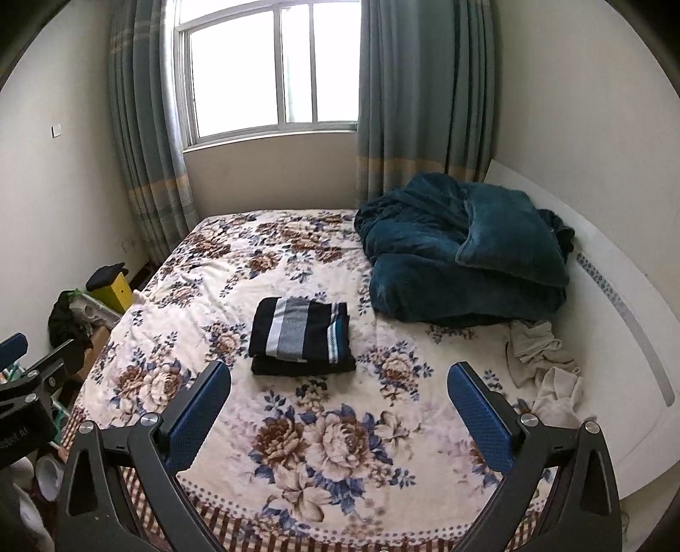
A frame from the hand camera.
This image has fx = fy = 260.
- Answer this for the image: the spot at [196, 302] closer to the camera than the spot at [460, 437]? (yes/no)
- No
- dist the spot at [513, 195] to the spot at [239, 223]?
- 1492 millimetres
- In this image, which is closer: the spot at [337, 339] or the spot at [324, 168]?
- The spot at [337, 339]
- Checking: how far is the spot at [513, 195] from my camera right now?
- 899 millimetres
